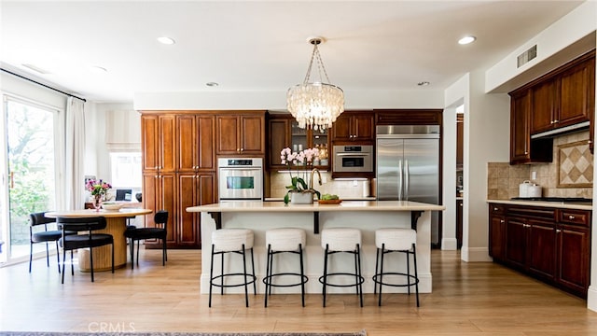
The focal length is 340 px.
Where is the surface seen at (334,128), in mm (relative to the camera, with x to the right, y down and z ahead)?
(611, -674, 5719)

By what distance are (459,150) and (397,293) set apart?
3.85 metres

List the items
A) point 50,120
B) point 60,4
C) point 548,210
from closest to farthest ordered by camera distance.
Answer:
point 60,4, point 548,210, point 50,120

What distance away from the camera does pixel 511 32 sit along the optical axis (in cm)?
329

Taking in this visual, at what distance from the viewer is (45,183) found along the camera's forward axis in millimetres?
5289

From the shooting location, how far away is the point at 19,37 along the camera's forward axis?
3363 mm

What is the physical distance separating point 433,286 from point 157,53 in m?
3.97

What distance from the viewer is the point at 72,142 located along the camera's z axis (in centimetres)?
555

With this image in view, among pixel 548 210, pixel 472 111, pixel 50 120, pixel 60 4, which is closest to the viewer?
pixel 60 4

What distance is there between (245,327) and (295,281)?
0.88 m

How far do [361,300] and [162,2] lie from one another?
3011 millimetres

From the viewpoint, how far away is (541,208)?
3.58 metres

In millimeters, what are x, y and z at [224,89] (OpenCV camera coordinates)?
(-1186, -1261, 5379)

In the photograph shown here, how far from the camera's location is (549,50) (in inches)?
127

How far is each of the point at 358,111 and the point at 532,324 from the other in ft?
12.6

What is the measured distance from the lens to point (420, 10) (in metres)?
2.84

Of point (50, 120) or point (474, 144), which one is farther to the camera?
point (50, 120)

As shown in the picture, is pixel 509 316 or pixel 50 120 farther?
pixel 50 120

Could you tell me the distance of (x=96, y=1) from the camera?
8.81 feet

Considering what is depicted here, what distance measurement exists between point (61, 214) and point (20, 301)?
1.18 meters

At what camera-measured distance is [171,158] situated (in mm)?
5586

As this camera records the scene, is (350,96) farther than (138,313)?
Yes

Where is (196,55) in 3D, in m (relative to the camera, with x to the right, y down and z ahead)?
(-1.18, -1.30, 3.89)
